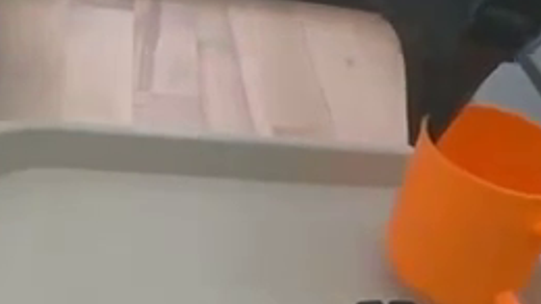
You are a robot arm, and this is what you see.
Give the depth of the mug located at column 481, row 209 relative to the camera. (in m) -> Estimated at 0.318 m.
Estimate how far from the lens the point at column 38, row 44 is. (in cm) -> Somewhere near 49.5 cm.
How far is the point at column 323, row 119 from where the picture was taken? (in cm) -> I'd estimate 49.7 cm.
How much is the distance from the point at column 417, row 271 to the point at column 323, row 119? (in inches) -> About 6.6 in apart.
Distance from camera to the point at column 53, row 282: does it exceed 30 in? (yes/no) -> no
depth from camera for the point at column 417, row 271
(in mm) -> The point at column 417, row 271 sits about 360 mm away.
